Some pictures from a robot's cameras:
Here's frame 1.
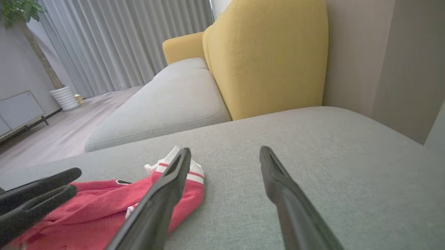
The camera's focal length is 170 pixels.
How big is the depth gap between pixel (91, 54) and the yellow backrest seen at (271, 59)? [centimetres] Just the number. 270.6
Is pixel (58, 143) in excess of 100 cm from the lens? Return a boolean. True
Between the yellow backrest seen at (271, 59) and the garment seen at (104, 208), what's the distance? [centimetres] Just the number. 50.4
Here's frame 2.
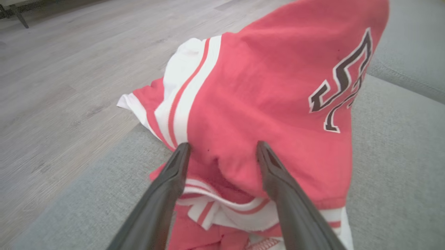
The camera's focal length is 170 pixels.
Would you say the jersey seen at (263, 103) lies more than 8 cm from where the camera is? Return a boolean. True
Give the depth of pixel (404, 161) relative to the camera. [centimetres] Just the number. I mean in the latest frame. 14.8
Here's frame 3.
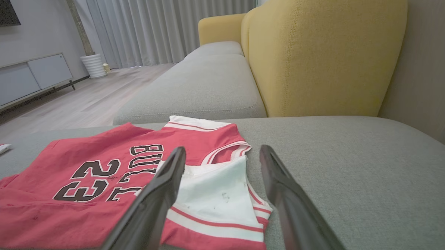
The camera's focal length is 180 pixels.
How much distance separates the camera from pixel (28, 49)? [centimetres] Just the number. 224.9
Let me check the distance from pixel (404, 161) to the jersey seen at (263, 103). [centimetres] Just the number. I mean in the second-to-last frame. 14.9
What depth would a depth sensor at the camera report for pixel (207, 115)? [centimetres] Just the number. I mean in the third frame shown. 61.0
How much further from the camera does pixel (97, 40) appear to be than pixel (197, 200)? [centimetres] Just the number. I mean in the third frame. 330.2
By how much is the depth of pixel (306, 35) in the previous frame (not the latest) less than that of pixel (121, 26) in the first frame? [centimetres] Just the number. 292.9
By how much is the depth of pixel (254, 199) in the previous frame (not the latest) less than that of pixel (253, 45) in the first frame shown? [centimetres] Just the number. 36.9
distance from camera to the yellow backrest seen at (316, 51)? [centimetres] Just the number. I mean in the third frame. 46.4
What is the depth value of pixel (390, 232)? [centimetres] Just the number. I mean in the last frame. 18.0
